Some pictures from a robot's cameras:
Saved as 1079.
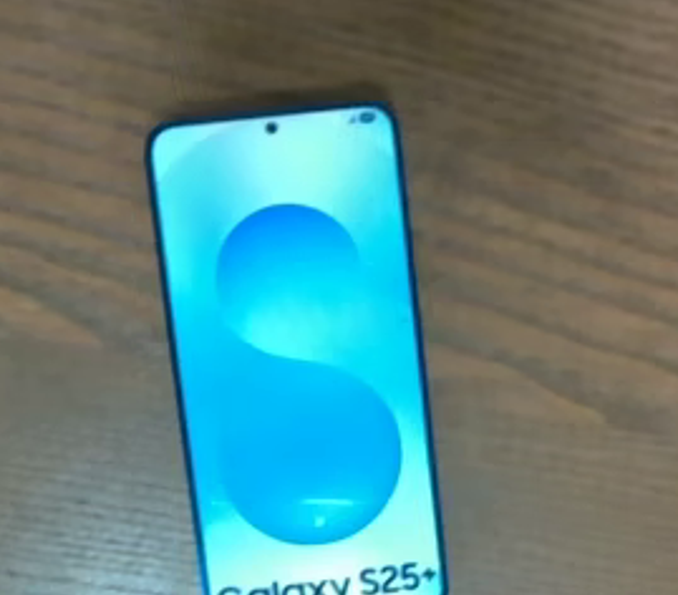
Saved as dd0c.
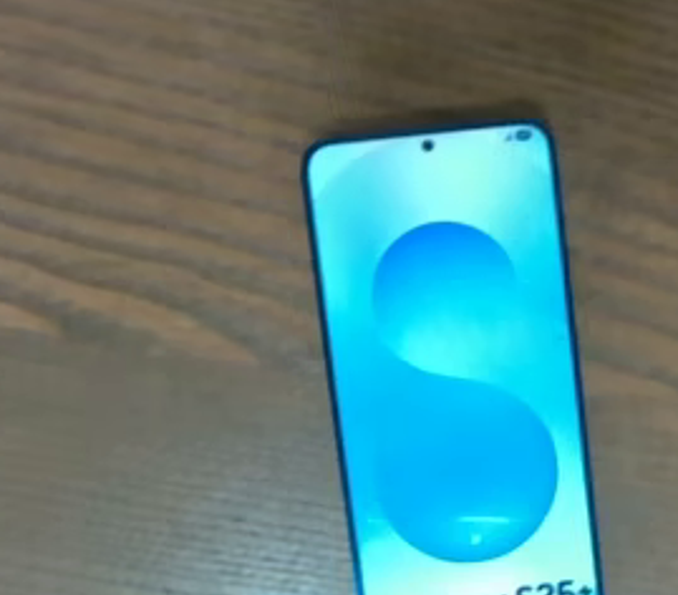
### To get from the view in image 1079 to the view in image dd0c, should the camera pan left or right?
Left.

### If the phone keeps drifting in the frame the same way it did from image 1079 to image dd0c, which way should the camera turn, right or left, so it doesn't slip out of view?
Right.

